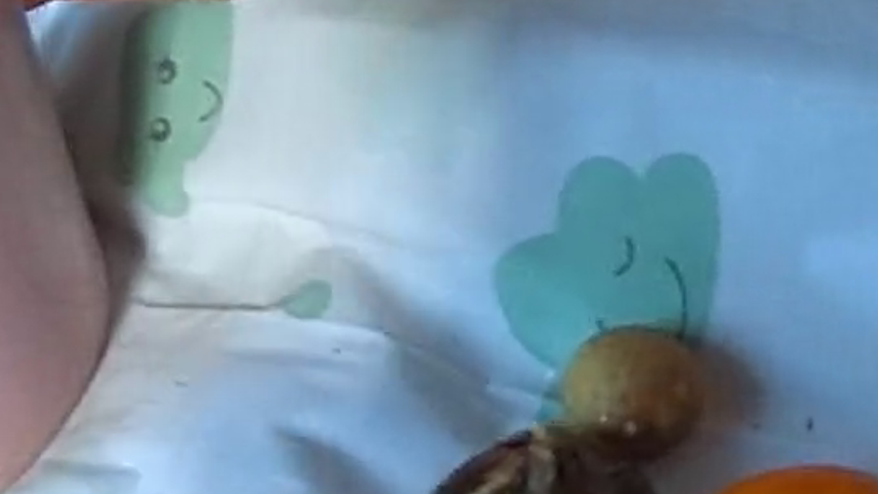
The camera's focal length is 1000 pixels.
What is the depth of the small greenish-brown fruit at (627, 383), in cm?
18.8
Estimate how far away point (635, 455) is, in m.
0.181
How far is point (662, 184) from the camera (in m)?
0.200
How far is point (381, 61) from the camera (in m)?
0.207
